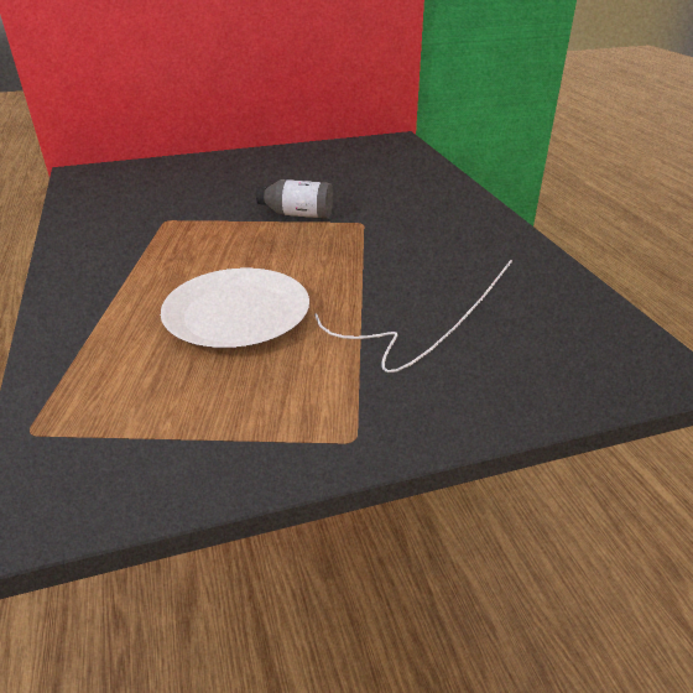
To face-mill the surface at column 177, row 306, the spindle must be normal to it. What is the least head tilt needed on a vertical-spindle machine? 27°
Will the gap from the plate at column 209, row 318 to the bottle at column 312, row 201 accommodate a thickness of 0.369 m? no
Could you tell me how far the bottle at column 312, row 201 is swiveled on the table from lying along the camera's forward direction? 78°
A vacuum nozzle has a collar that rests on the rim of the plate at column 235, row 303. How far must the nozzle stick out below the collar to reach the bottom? 0.013 m
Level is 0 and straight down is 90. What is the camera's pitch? 36°
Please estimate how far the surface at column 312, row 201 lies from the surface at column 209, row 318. 0.325 m
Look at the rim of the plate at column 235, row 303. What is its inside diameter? 0.188 m
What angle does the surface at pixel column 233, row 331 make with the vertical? 90°
